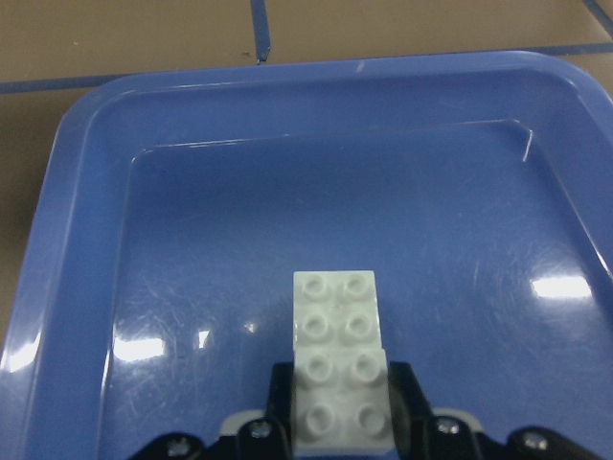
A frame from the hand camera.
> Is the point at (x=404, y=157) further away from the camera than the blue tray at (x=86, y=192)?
Yep.
